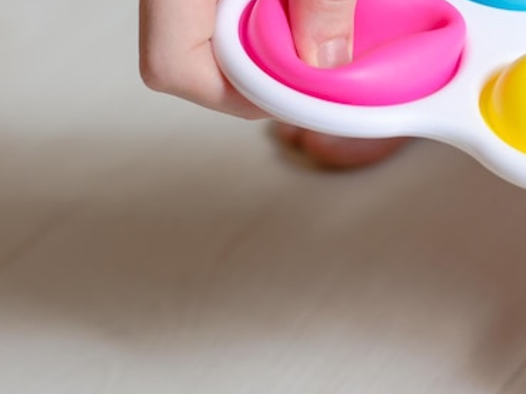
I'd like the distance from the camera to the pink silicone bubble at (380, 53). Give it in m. Looks like 0.431 metres.
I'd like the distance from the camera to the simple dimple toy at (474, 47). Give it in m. Looks like 0.445 metres.
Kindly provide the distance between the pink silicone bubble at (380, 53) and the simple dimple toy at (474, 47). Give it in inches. It comes to 1.1 inches.
